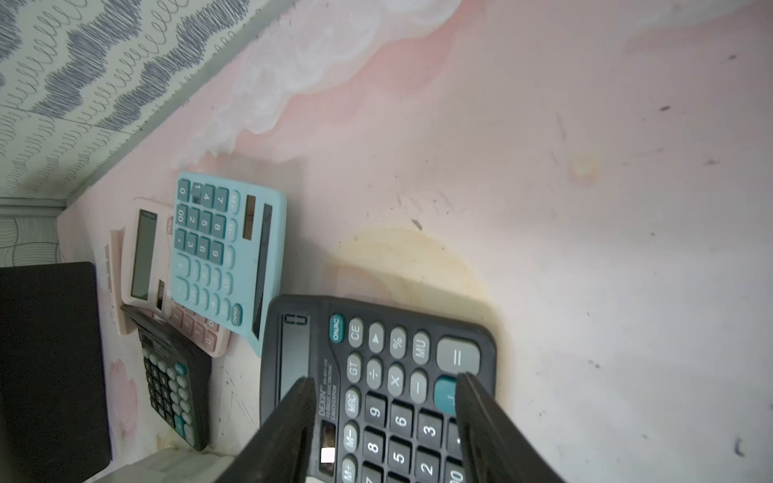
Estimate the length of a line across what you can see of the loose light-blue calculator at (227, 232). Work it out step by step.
True size ≈ 11.5 cm
Edge pixels: (219, 324), (233, 180)
Size in the image = sqrt((233 - 219)^2 + (324 - 180)^2) = 145 px
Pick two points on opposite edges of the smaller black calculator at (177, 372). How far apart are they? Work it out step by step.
True size ≈ 13.9 cm
Edge pixels: (163, 323), (201, 449)
Size in the image = sqrt((201 - 163)^2 + (449 - 323)^2) = 132 px
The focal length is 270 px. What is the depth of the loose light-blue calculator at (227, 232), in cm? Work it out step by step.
Distance = focal length * true size / size in the image = 270 * 11.5 / 145 = 21.4 cm
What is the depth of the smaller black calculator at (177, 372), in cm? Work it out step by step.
Distance = focal length * true size / size in the image = 270 * 13.9 / 132 = 28.4 cm
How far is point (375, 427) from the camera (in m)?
0.172
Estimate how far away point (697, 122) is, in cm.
11.3
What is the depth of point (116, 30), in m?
0.256
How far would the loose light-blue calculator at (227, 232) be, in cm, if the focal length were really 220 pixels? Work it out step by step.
Distance = focal length * true size / size in the image = 220 * 11.5 / 145 = 17.4 cm
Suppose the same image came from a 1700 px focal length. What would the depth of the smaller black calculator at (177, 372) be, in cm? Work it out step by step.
Distance = focal length * true size / size in the image = 1700 * 13.9 / 132 = 179.0 cm
